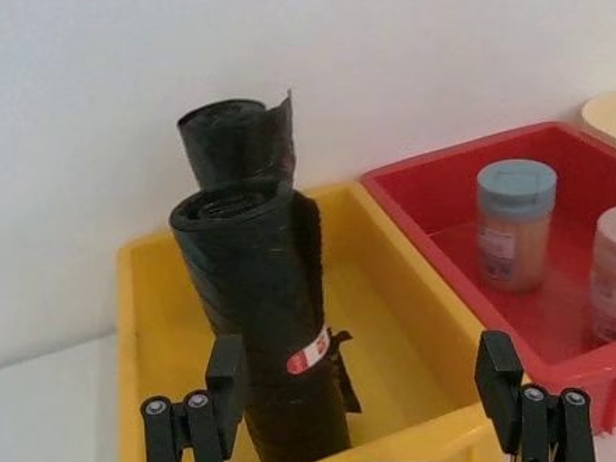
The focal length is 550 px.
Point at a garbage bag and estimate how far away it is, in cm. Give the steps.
Position in the image: (263, 307)
Opposite edges: (201, 300), (322, 270)
Span in the image = sqrt((322 - 201)^2 + (300 - 270)^2) = 125 px
Real span: about 5.0 cm
Depth = focal length * real span / span in the image = 550 * 5.0 / 125 = 22.0 cm
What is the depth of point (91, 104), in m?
0.348
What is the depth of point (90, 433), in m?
0.353
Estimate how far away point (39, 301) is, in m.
0.408
